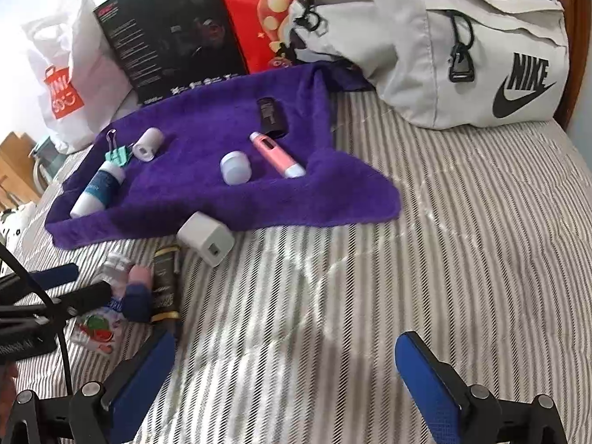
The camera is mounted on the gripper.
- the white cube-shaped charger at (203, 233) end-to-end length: 38 millimetres
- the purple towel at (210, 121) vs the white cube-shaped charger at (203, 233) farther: The purple towel
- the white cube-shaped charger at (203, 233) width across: 25 millimetres
